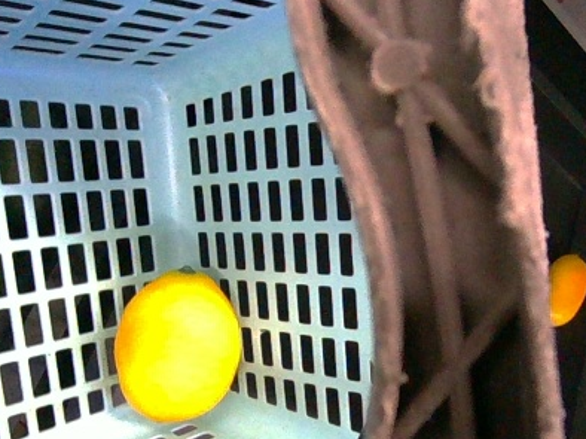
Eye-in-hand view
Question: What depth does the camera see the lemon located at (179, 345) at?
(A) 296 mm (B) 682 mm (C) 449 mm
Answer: (A)

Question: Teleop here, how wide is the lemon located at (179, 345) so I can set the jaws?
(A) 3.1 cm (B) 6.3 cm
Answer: (B)

